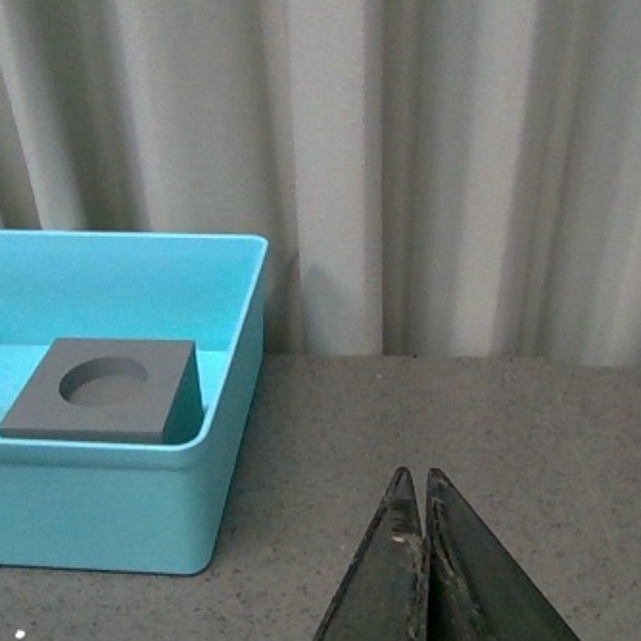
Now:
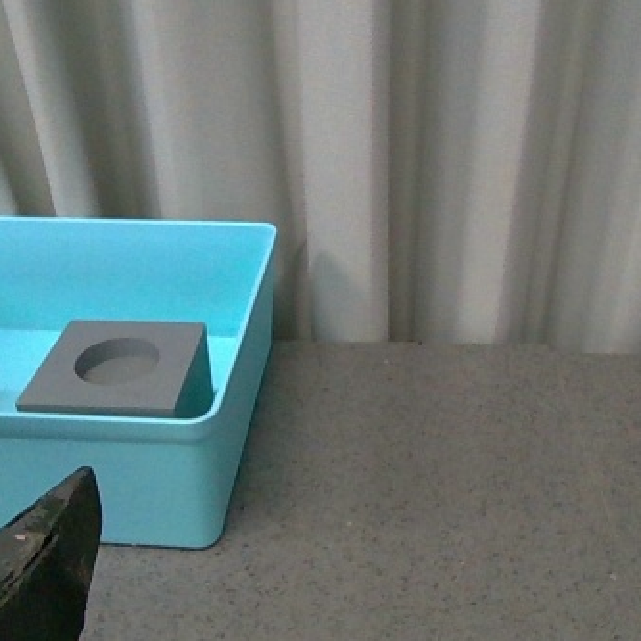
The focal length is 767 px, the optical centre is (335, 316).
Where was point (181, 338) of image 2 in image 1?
[169, 357]
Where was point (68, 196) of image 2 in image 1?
[53, 208]
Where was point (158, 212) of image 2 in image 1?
[146, 223]
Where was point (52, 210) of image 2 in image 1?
[38, 222]
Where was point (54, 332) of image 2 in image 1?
[39, 350]
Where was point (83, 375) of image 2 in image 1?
[68, 396]
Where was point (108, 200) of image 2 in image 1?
[95, 211]
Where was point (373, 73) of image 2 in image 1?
[365, 83]
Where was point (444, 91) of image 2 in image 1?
[437, 100]
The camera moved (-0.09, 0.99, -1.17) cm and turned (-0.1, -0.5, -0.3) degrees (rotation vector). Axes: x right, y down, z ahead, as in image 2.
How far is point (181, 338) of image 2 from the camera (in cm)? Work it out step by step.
In image 1: (169, 357)
Lens distortion: small
Without the rotation = (169, 357) rotated by (0.1, 0.5, 0.3) degrees = (176, 355)
Disparity in y = 355 - 338 = 17 px
Pixels from centre = 355 - 316 = 39 px
Depth = (focal length × move down - pixels from centre × move ahead) / disparity = (767 × 0.99 - 39 × (-1.17)) / 17 = (759.33 - (-45.63)) / 17 = 804.96 / 17 = 47.4 cm
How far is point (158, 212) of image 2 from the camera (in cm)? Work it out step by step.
In image 1: (146, 223)
Lens distortion: small
Without the rotation = (146, 223) rotated by (0.1, 0.5, 0.3) degrees = (154, 221)
Disparity in y = 221 - 212 = 9 px, too small to triangulate
Depth by eye ≈ 60.7 cm
